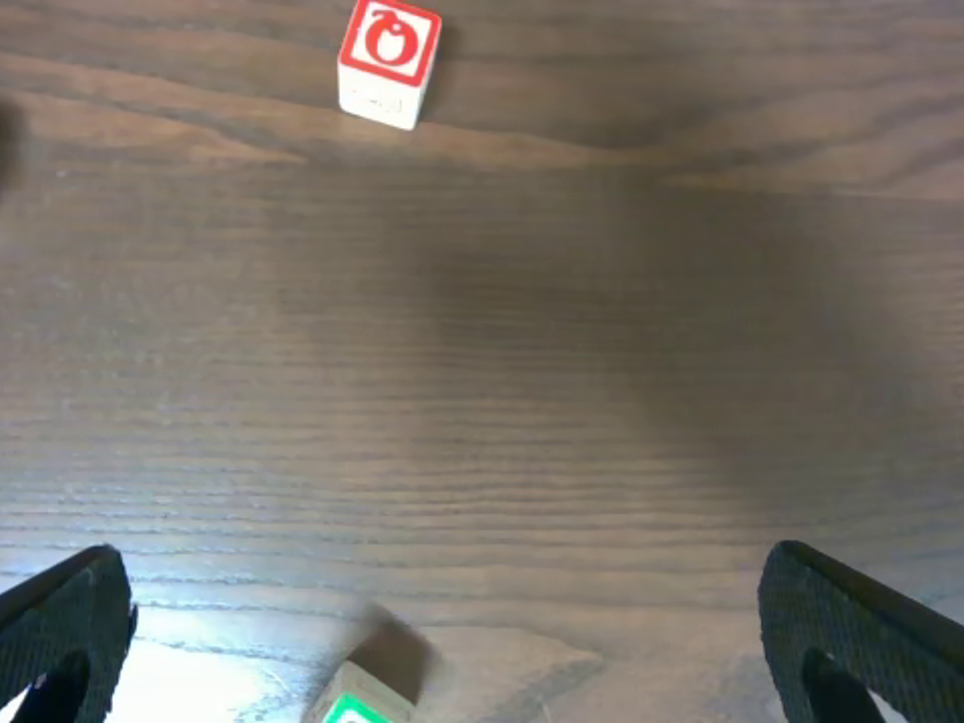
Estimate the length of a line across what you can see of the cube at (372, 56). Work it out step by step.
True size ≈ 3.1 cm
Edges: (341, 47), (430, 74)
Size in the image = √((430 − 341)² + (74 − 47)²) = 93 px
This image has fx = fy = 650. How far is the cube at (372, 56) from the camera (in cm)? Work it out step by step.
Distance from the camera = focal length × true size / size in the image = 650 × 3.1 / 93 = 21.7 cm
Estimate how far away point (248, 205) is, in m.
0.238
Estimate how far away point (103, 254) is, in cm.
22.9
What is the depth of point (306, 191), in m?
0.241
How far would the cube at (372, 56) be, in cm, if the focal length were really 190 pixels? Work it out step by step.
Distance from the camera = focal length × true size / size in the image = 190 × 3.1 / 93 = 6.3 cm
